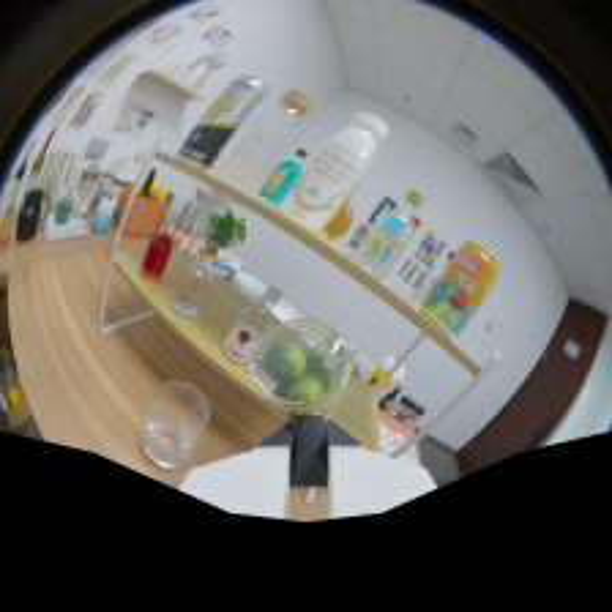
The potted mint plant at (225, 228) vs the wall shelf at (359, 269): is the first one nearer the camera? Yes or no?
no

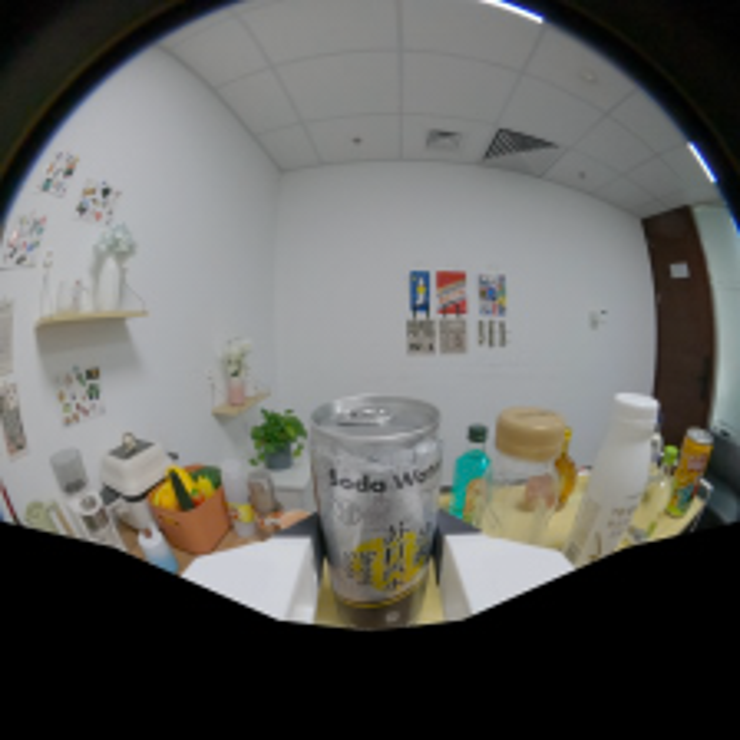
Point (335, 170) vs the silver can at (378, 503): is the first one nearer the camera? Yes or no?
no

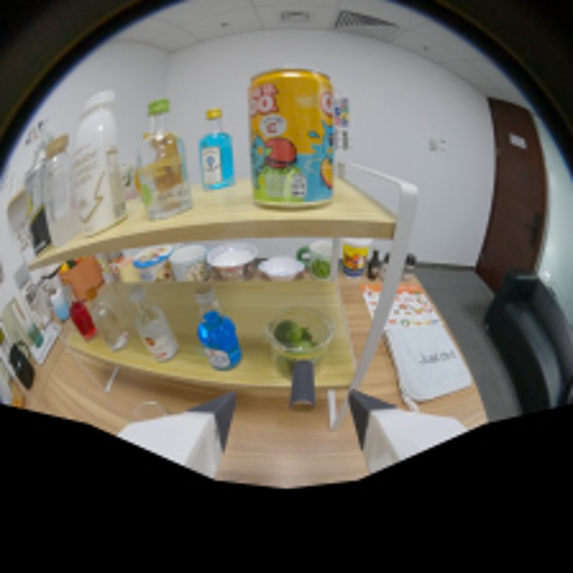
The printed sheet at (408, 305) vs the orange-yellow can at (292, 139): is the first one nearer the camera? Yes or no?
no

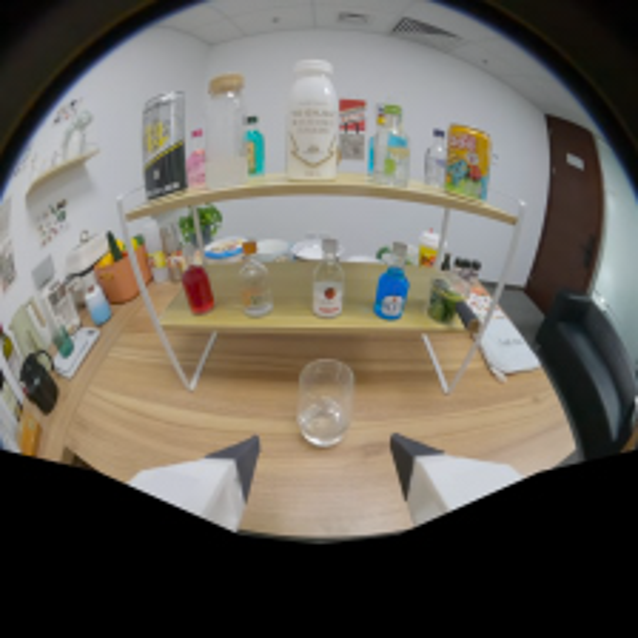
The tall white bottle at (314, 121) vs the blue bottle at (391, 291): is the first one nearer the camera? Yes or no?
yes

